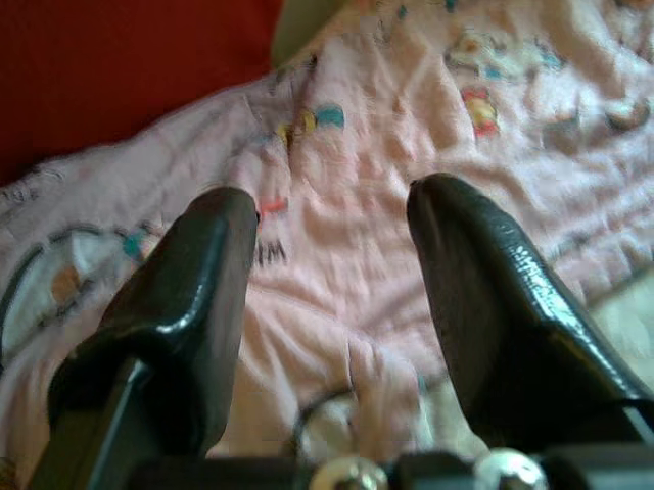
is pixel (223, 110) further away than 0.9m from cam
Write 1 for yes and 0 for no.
0
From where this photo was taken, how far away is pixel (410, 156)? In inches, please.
Approx. 20.5in.
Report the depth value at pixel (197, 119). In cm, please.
Approx. 57.2cm.
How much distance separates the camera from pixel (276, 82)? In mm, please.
Approx. 677mm.
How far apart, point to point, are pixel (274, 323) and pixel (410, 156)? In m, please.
Approx. 0.321m.
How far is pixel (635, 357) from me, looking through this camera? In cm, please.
Approx. 34.8cm.
